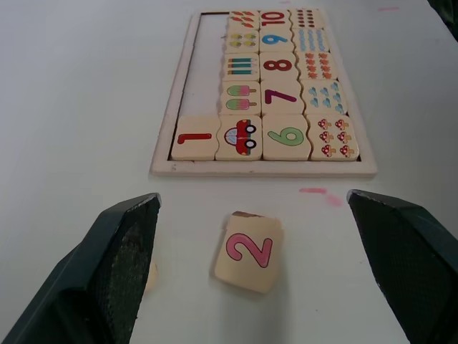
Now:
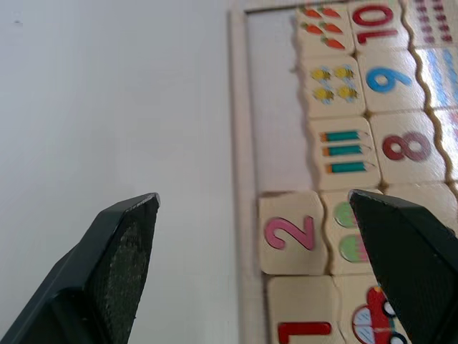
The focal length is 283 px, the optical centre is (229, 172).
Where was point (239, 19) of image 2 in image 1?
[196, 16]
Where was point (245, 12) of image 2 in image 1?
[201, 13]
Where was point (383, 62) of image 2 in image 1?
[273, 33]
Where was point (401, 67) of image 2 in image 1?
[283, 35]
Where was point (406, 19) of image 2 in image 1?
[291, 18]
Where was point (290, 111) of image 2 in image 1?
[214, 50]
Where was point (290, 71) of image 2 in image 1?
[221, 37]
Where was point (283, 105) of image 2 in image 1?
[210, 48]
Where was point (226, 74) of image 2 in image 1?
[181, 36]
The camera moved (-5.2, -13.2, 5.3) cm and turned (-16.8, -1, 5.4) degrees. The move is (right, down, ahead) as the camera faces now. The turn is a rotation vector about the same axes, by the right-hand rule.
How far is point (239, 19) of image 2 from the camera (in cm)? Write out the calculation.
In image 1: (196, 16)
Lens distortion: small
Without the rotation = (196, 16) rotated by (16.8, 1, -5.4) degrees = (171, -112)
Parallax in y = -112 − 19 = -131 px
Pixels from centre = -112 − 172 = -284 px
Depth = (focal length × move down − pixels from centre × move ahead) ÷ parallax = (283 × (-13.2) − (-284) × 5.3) ÷ (-131) = (-3735.6 − (-1505.2)) ÷ (-131) = -2230.4 ÷ (-131) = 17.0 cm
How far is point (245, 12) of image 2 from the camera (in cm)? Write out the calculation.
In image 1: (201, 13)
Lens distortion: small
Without the rotation = (201, 13) rotated by (16.8, 1, -5.4) degrees = (176, -117)
Parallax in y = -117 − 12 = -129 px
Pixels from centre = -117 − 172 = -289 px
Depth = (focal length × move down − pixels from centre × move ahead) ÷ parallax = (283 × (-13.2) − (-289) × 5.3) ÷ (-129) = (-3735.6 − (-1531.7)) ÷ (-129) = -2203.9 ÷ (-129) = 17.1 cm
